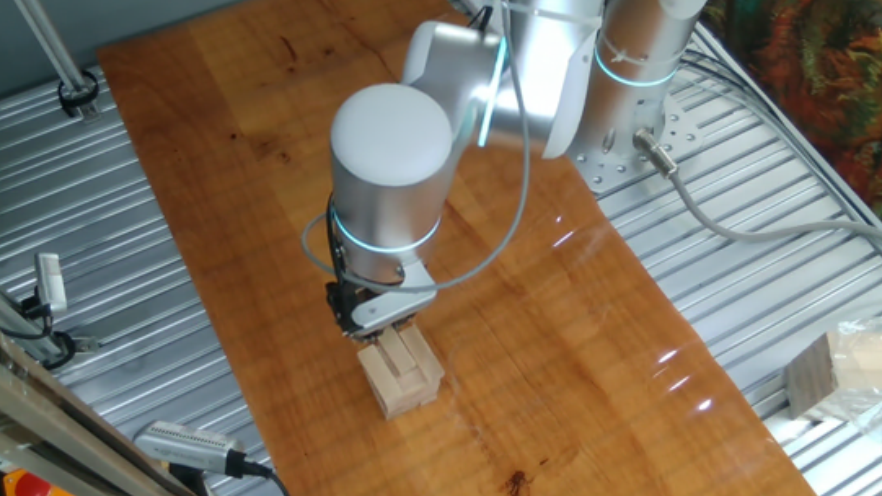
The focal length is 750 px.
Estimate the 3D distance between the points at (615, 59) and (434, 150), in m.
0.606
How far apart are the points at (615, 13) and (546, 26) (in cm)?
44.3
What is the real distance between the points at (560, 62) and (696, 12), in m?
0.437
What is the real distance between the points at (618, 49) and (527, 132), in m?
0.458
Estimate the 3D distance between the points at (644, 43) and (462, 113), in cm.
50.8
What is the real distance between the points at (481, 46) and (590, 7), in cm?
9.7
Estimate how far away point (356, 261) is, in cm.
70.0
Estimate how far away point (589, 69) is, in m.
0.650
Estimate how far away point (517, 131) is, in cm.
65.9
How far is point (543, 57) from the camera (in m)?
0.635
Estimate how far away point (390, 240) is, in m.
0.643
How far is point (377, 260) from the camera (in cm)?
68.8
